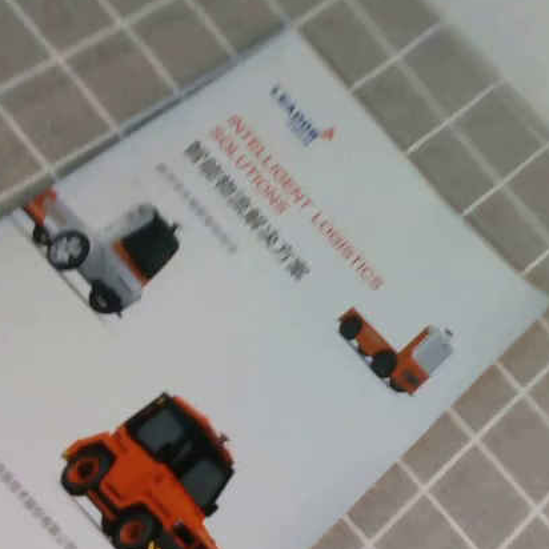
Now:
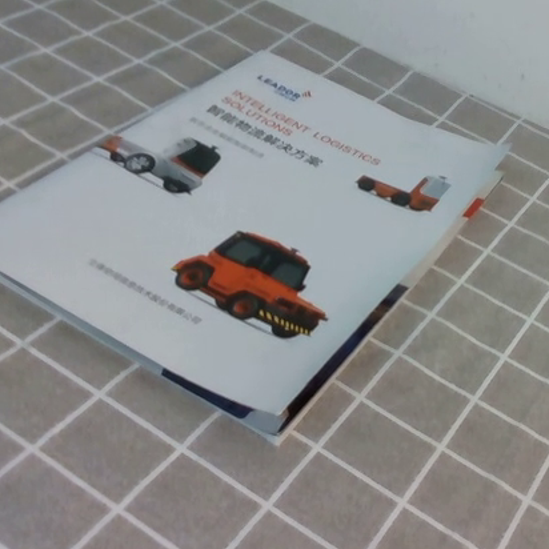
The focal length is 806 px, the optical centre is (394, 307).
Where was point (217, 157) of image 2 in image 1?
[175, 247]
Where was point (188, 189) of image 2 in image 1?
[119, 308]
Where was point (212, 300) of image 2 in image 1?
[98, 516]
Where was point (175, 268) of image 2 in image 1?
[67, 453]
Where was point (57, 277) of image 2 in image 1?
out of view
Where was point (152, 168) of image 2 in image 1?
[82, 262]
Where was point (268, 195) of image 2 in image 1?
[223, 326]
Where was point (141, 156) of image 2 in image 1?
[74, 236]
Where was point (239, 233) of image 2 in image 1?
[163, 397]
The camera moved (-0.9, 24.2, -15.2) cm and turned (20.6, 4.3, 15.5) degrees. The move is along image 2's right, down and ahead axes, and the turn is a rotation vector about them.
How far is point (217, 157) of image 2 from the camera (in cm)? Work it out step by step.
In image 1: (175, 247)
Lens distortion: small
Without the rotation = (175, 247) rotated by (-20.6, -4.3, -15.5) degrees = (127, 618)
Shift in y = 618 - 157 = 461 px
Pixels from centre = 618 - 307 = 311 px
Depth = (focal length * move down - pixels from centre * move ahead) / shift = (806 * 24.2 - 311 * (-15.2)) / 461 = (19505.2 - (-4727.2)) / 461 = 24232.4 / 461 = 52.6 cm
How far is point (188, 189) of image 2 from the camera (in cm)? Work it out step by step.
In image 1: (119, 308)
Lens distortion: small
Without the rotation = (119, 308) rotated by (-20.6, -4.3, -15.5) degrees = (76, 707)
Shift in y = 707 - 189 = 518 px
Pixels from centre = 707 - 307 = 400 px
Depth = (focal length * move down - pixels from centre * move ahead) / shift = (806 * 24.2 - 400 * (-15.2)) / 518 = (19505.2 - (-6080)) / 518 = 25585.2 / 518 = 49.4 cm
